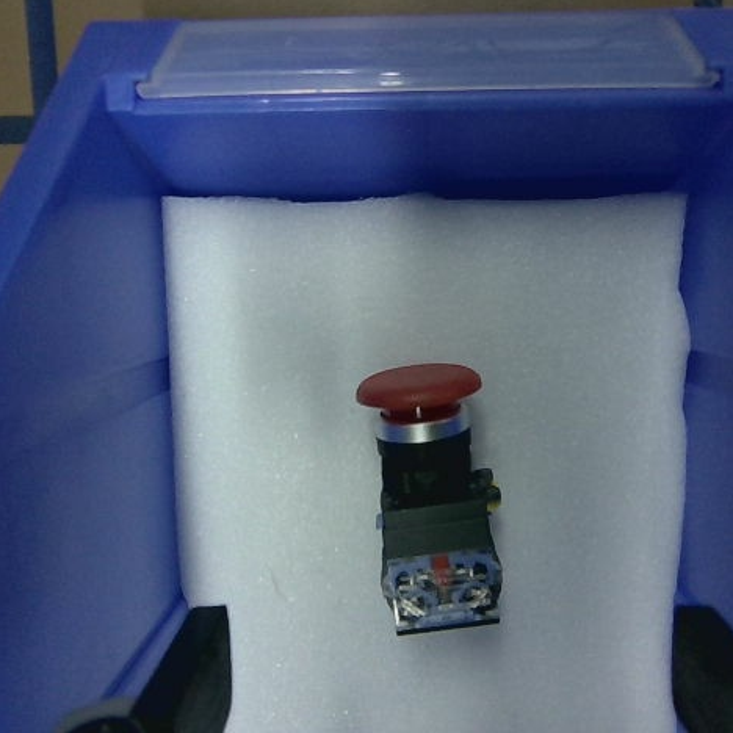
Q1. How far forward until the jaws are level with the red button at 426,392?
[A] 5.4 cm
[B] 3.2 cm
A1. A

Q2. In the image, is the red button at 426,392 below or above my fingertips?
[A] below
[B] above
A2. B

